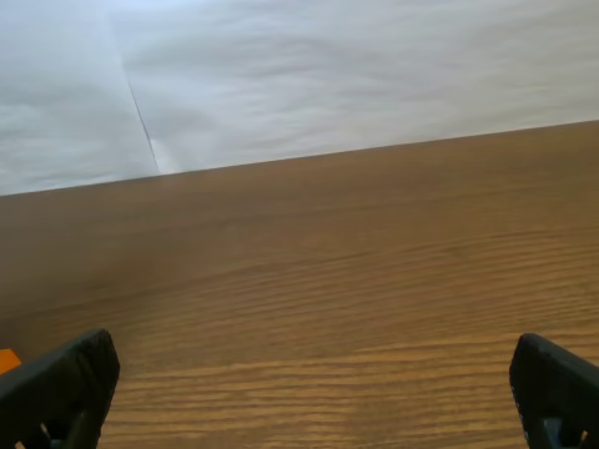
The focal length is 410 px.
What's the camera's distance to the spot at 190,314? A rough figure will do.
15 inches
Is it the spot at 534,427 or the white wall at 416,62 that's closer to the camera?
the spot at 534,427
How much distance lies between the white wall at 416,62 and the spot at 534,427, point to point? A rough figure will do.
22 inches
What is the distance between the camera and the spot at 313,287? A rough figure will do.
15 inches
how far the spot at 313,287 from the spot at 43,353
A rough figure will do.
9 inches
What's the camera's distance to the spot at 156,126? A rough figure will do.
24 inches
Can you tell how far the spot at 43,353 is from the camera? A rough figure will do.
14 inches
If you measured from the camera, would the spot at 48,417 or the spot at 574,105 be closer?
the spot at 48,417
